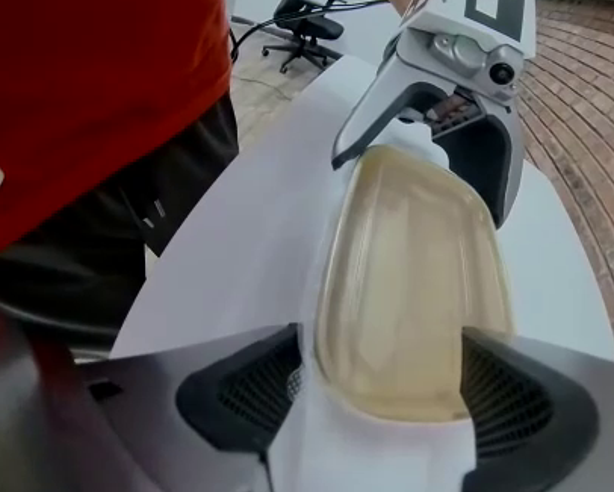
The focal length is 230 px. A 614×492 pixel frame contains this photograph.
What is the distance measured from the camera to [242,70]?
5.205ft

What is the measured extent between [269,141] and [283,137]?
1.6 centimetres

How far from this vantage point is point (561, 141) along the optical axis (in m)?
0.410

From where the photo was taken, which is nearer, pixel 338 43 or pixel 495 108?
pixel 495 108

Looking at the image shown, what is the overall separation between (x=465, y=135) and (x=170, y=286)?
0.262 meters

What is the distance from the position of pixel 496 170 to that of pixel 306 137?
19.0cm

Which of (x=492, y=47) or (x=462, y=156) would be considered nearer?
(x=492, y=47)

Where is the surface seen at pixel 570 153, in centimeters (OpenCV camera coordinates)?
(82.9, -28.0, 37.3)

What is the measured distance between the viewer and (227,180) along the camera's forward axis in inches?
7.36

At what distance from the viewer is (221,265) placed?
0.155 m

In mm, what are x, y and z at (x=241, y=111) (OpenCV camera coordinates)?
(-472, -855, 1372)

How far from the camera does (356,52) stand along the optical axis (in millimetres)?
1800

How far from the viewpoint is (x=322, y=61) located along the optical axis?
5.899 feet

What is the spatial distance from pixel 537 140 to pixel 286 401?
3.586 ft

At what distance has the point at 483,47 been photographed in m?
0.088

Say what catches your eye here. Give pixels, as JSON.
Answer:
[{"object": "container", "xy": [409, 259]}]

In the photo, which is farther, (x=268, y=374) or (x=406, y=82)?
(x=406, y=82)

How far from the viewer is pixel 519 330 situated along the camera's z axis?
15.9 centimetres
